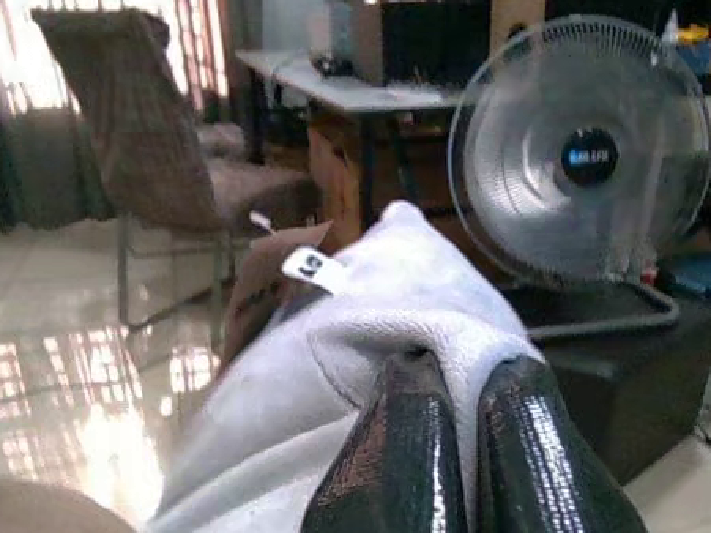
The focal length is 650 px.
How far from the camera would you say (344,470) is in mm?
66

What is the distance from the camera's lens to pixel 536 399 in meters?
0.073

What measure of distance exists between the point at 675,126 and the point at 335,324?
3.696 feet

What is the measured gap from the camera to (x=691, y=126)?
3.523 ft

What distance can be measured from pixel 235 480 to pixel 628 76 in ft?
3.710

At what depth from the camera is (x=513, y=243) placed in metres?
1.098

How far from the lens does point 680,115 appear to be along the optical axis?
107.4 cm

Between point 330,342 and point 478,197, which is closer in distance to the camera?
point 330,342

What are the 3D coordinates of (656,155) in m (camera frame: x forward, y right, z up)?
(1.076, 0.511, 0.189)

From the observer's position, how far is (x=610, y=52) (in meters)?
1.072

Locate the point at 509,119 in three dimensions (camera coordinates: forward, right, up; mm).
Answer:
(1083, 259, 246)

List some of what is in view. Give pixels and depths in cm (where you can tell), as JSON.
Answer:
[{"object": "desk", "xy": [363, 87]}, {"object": "chair", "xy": [150, 134]}, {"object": "pillow", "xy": [286, 436], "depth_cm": 11.4}]

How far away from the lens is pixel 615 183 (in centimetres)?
108.3

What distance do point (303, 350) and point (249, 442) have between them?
2.0cm

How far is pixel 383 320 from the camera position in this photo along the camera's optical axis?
0.109 m

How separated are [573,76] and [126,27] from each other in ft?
2.833

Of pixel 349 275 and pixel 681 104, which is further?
pixel 681 104

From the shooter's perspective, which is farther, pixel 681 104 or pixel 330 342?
pixel 681 104
